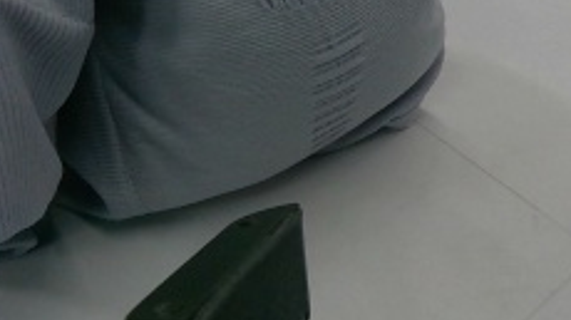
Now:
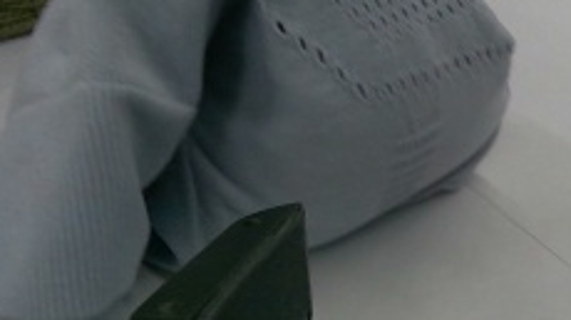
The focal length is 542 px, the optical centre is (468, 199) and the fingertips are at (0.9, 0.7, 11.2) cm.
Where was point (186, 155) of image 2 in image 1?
[100, 86]
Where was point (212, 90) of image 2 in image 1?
[111, 8]
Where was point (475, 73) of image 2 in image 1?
out of view
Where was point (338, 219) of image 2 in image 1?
[267, 150]
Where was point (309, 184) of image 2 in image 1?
[228, 111]
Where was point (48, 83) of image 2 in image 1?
out of view
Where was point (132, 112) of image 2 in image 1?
[12, 23]
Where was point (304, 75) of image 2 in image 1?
out of view
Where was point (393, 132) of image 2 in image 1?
[310, 48]
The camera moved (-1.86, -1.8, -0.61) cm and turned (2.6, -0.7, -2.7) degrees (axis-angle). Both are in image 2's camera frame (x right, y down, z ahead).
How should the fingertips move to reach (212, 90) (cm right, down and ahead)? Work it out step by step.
In image 1: (111, 8)
Lens distortion: small
Corrected for the turn = (111, 8) rotated by (-2.6, 0.7, 2.7) degrees = (134, 21)
Disparity in x = 134 - 212 = -78 px
Pixels from centre = 134 - 468 = -334 px
Depth = (focal length * move right - pixels from centre * move ahead) / disparity = (542 * (-1.86) - (-334) * (-0.61)) / (-78) = (-1008.12 - 203.74) / (-78) = -1211.86 / (-78) = 15.5 cm
Right of the camera = (x - centre x) * depth / focal length = (212 - 468) * 15.5 / 542 = -7.3 cm
Down from the camera = (y - centre y) * depth / focal length = (90 - 199) * 15.5 / 542 = -3.1 cm
From the fingertips = (right, down, depth) - fingertips = (-7.3, -3.1, 15.5) - (0.9, 0.7, 11.2) = (-8.2, -3.8, 4.3) cm
Between the fingers? no
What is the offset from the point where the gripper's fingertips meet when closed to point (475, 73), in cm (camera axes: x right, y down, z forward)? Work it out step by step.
In image 1: out of view, so can't triangulate
Depth by eye ≈ 17.1 cm
Right of the camera = (x - centre x) * depth / focal length = (475 - 468) * 17.1 / 542 = 0.2 cm
Down from the camera = (y - centre y) * depth / focal length = (73 - 199) * 17.1 / 542 = -4.0 cm
From the fingertips = (right, down, depth) - fingertips = (0.2, -4.0, 17.1) - (0.9, 0.7, 11.2) = (-0.7, -4.7, 5.9) cm
Between the fingers? no
